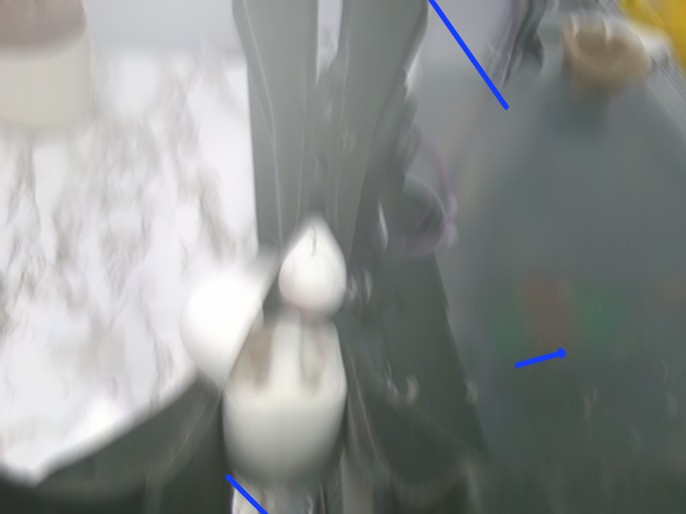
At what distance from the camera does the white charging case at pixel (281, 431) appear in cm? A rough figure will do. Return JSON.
{"result_cm": 10}
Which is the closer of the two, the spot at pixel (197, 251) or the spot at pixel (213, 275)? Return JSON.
{"result": "spot at pixel (213, 275)"}
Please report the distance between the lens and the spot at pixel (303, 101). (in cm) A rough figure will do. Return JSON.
{"result_cm": 12}
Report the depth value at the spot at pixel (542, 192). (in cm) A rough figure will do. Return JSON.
{"result_cm": 62}
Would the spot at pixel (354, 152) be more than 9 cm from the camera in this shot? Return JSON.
{"result": true}
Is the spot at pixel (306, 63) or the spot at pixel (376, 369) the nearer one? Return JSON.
{"result": "spot at pixel (306, 63)"}
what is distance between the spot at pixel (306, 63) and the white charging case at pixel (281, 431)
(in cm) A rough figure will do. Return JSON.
{"result_cm": 7}
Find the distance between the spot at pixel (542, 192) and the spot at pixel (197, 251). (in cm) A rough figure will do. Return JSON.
{"result_cm": 37}
